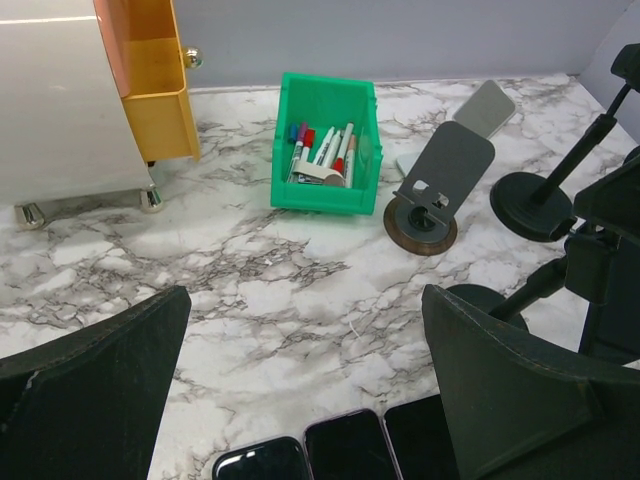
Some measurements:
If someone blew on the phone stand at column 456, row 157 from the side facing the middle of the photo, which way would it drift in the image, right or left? right
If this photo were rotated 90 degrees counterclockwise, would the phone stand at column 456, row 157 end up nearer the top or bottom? top
